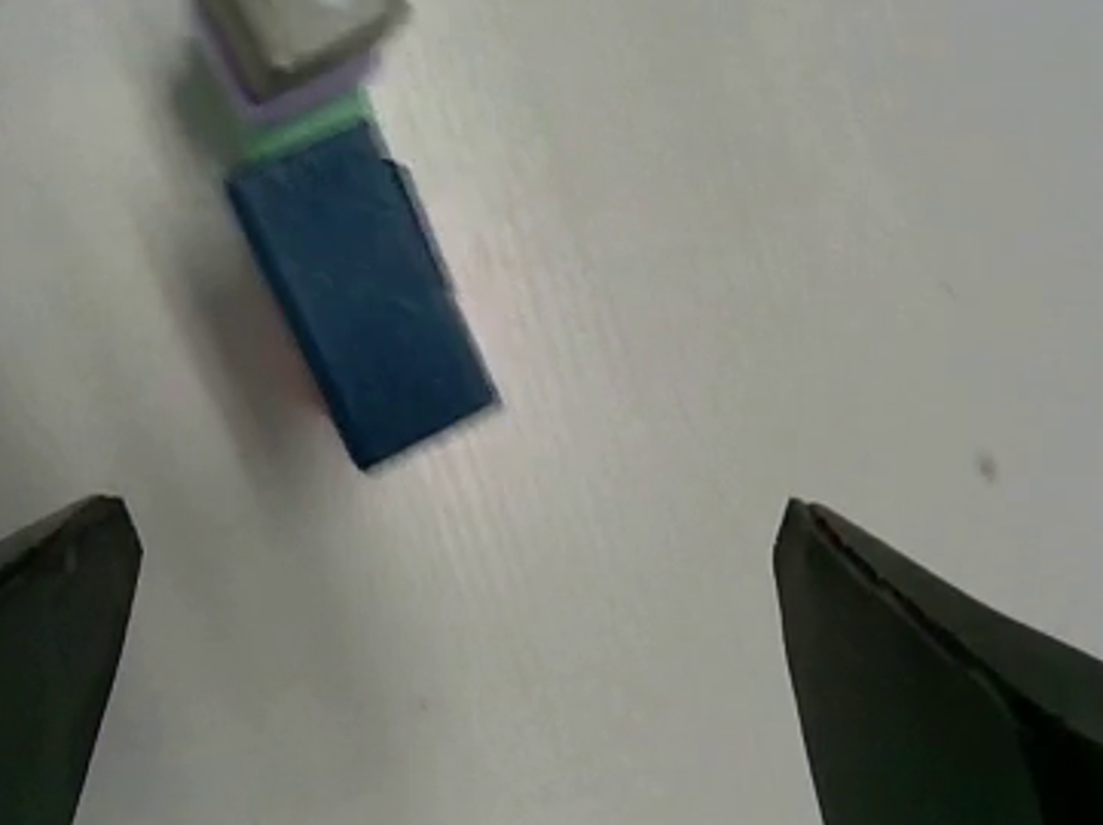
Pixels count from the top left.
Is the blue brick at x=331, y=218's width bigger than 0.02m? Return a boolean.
True
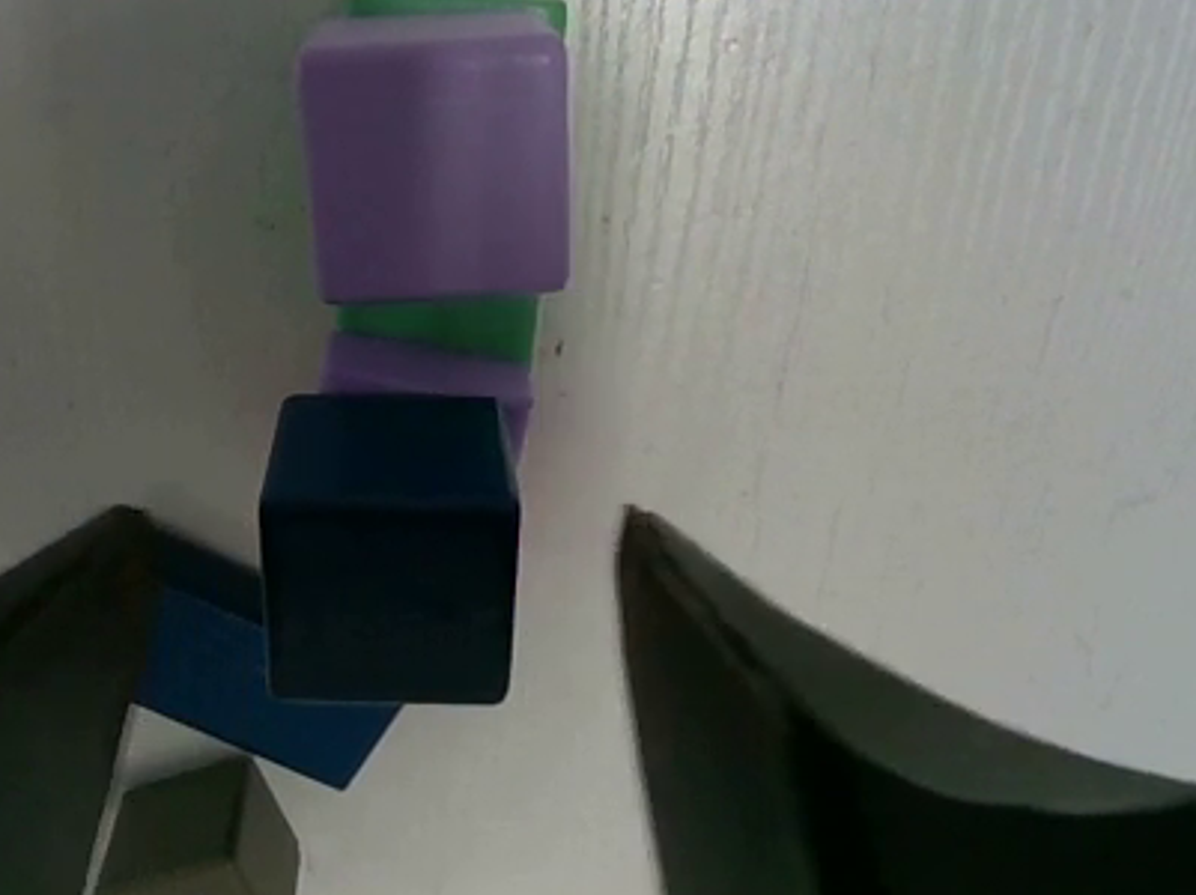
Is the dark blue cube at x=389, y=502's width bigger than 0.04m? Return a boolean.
False
